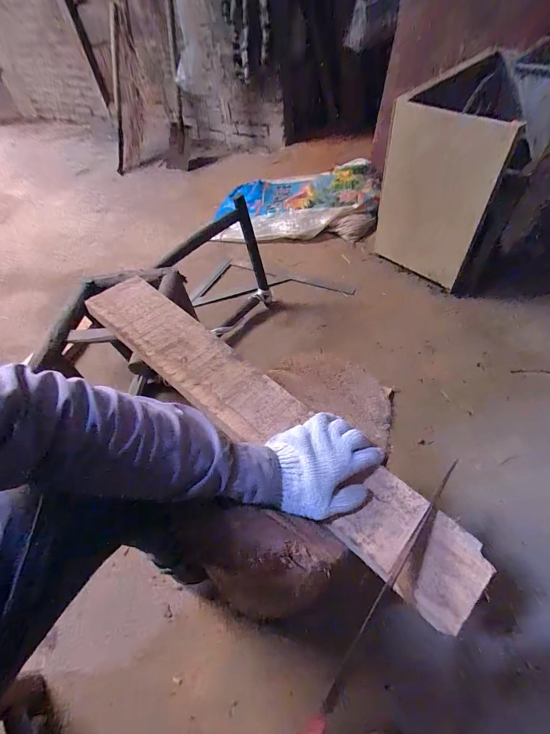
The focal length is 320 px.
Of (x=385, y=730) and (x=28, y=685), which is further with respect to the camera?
(x=28, y=685)

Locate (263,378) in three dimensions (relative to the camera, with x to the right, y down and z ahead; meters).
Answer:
(-0.020, 0.020, 0.524)

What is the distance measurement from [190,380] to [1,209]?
250.5 centimetres

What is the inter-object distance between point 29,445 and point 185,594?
1.908 ft

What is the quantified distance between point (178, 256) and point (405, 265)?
0.862m

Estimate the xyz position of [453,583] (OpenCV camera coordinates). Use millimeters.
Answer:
(204, 247, 362)

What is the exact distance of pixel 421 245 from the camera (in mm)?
1197

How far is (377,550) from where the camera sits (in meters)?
0.381

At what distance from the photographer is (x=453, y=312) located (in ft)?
3.585

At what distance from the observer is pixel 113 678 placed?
23.13 inches

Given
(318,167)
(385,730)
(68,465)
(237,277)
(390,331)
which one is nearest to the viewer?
(68,465)

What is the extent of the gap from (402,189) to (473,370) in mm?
716

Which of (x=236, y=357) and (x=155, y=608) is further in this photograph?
(x=155, y=608)

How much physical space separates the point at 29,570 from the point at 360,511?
37.3cm

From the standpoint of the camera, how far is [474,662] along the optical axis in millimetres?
547

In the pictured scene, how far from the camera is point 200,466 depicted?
1.087 ft

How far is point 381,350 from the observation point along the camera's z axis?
3.408ft

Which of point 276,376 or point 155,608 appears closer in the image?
point 276,376

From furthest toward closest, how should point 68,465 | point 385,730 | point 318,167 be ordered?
point 318,167 > point 385,730 > point 68,465

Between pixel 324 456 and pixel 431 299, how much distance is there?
962 millimetres

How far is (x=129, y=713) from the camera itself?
55.4 cm

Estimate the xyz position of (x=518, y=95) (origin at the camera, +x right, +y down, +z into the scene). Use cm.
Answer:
(63.5, -70.7, 82.4)

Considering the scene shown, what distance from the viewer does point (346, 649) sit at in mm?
564
